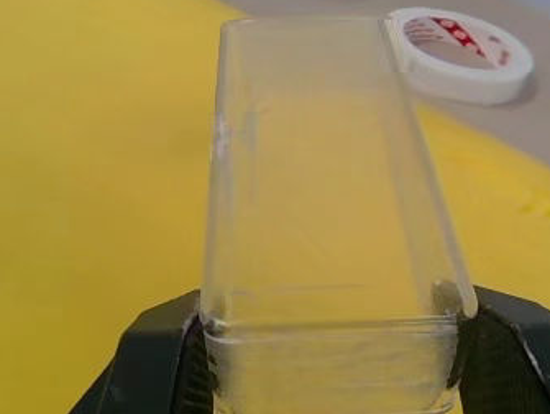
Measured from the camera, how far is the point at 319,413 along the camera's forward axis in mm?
93

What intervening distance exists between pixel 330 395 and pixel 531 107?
0.378 metres

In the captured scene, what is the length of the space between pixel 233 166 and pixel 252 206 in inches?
0.50

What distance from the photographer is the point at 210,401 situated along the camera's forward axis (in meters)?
0.086

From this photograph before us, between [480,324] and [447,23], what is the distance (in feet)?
1.383

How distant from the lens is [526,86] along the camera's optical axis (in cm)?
44.6

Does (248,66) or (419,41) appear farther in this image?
(419,41)

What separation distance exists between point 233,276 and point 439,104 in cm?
34.0

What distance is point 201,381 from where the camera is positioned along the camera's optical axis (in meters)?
0.080

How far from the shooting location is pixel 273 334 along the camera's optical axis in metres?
0.085

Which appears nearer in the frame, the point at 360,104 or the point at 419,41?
the point at 360,104

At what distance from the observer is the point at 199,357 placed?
0.264 feet

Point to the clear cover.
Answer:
(322, 209)

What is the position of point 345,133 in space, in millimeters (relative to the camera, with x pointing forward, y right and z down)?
(125, 13, -14)

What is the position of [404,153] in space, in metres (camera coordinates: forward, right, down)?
(0.120, 0.024, -0.010)

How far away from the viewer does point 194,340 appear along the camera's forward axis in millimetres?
78

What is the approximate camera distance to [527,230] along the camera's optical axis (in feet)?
0.941
